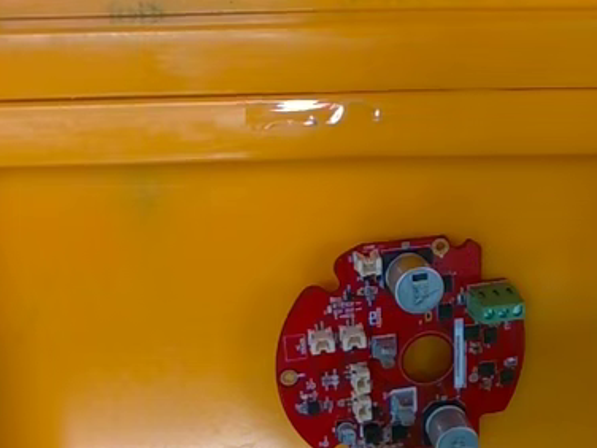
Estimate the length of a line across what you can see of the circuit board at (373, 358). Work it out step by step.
Real size ≈ 9.2 cm
Opposite edges: (277, 358), (523, 358)
Apparent size = 523 − 277 = 246 px
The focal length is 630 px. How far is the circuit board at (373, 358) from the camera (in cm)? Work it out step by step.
Distance = focal length × real size / apparent size = 630 × 9.2 / 246 = 23.6 cm
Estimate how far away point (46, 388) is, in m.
0.237
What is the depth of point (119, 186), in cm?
21.4
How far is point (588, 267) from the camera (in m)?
0.225
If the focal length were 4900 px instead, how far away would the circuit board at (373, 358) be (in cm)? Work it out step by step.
Distance = focal length × real size / apparent size = 4900 × 9.2 / 246 = 183.3 cm
